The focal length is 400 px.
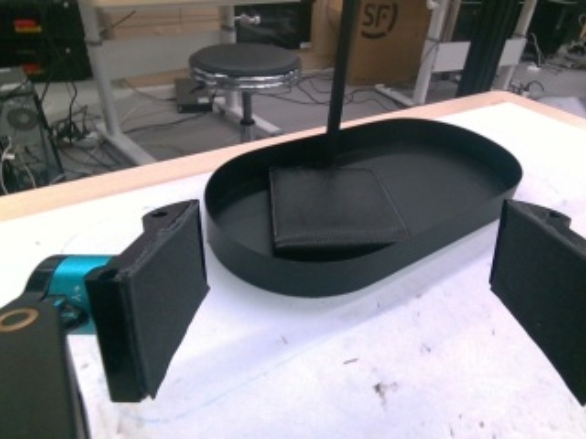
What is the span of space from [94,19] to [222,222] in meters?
1.542

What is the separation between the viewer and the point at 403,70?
101.20 inches

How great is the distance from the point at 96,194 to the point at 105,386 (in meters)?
0.185

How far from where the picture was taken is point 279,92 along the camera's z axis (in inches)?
95.72

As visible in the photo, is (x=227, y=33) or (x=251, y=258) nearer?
(x=251, y=258)

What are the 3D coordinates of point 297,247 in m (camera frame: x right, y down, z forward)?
(0.004, 0.020, 0.275)

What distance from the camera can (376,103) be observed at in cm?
238.3

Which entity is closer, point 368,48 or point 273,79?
point 273,79

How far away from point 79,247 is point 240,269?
0.388 feet

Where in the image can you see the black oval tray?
(475, 196)

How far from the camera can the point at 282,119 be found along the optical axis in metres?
2.088

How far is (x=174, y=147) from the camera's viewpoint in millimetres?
1762

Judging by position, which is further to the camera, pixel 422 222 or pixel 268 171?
pixel 268 171

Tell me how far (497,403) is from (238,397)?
0.133m

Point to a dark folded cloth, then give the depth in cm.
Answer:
[334, 209], 31.2 cm

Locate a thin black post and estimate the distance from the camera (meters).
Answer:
[341, 74], 0.334 meters

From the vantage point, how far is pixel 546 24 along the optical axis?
3.365 m

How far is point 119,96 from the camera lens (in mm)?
2204

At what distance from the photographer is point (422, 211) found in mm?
340

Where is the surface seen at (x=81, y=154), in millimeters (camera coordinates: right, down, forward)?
(-854, -264, 1649)
